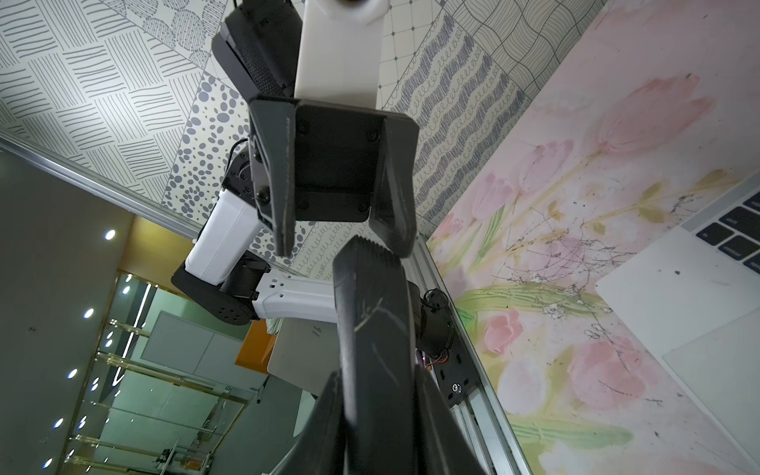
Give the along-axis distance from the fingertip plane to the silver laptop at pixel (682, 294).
Roughly 5.2 in.

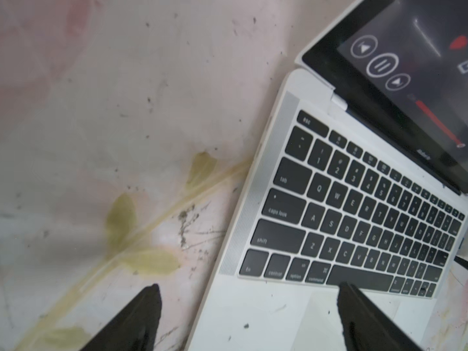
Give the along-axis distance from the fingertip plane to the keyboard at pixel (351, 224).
Roughly 2.8 in.

